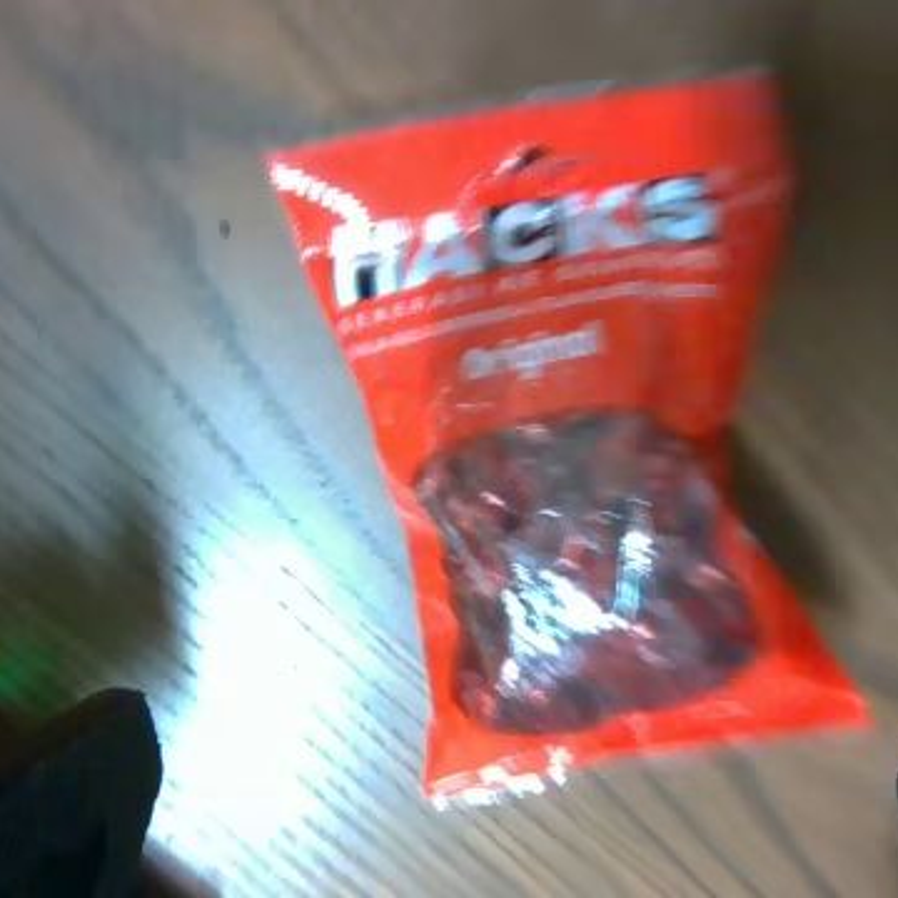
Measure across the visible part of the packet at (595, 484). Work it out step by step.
True size: about 15.1 cm
Endpoints: (517, 105), (650, 750)
Apparent size = sqrt((650 - 517)^2 + (750 - 105)^2) = 659 px
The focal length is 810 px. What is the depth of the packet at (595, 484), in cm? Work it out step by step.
Depth = focal length * true size / apparent size = 810 * 15.1 / 659 = 18.6 cm
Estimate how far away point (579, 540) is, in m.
0.177
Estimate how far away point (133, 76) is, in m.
0.192
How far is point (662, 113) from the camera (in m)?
0.179
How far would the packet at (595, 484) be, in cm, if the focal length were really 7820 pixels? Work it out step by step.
Depth = focal length * true size / apparent size = 7820 * 15.1 / 659 = 179.2 cm
